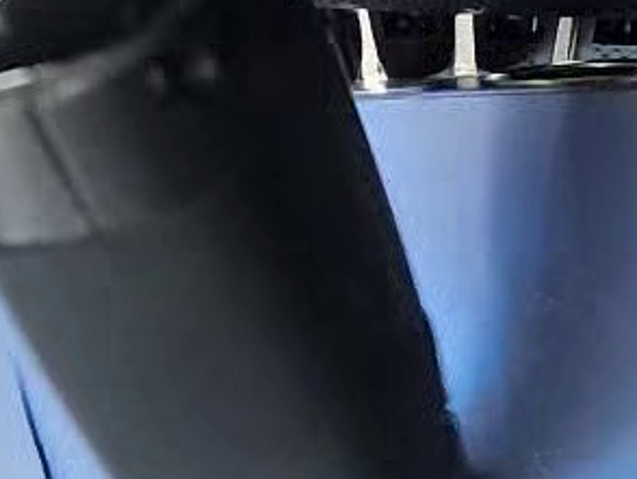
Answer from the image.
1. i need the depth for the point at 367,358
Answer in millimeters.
Around 63 millimeters.
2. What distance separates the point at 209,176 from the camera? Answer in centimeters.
The point at 209,176 sits about 5.3 centimeters away.
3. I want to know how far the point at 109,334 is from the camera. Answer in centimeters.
Roughly 5.8 centimeters.
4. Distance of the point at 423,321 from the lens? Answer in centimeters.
About 7.2 centimeters from the camera.
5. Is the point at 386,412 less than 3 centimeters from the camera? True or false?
False.
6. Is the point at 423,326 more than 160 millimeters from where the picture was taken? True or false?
False.
